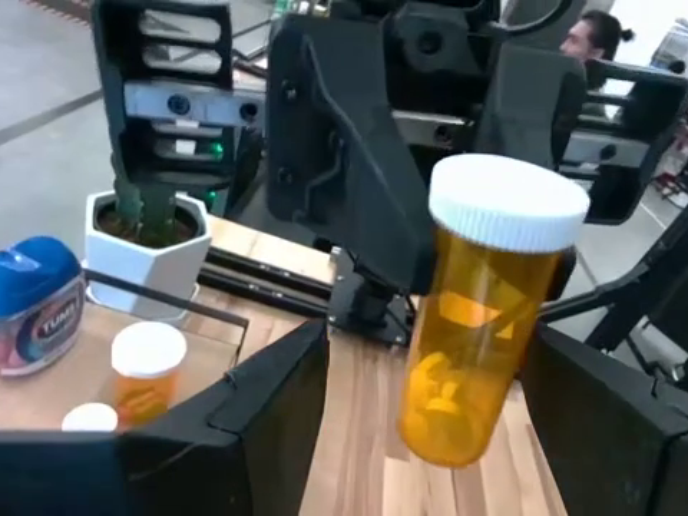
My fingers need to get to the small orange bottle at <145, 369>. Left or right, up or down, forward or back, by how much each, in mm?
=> left: 170 / down: 113 / forward: 161
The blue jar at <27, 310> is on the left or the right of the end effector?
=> left
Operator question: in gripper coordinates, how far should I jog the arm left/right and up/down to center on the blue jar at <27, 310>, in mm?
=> left: 248 / down: 77
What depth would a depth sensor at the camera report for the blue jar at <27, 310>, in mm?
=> 300
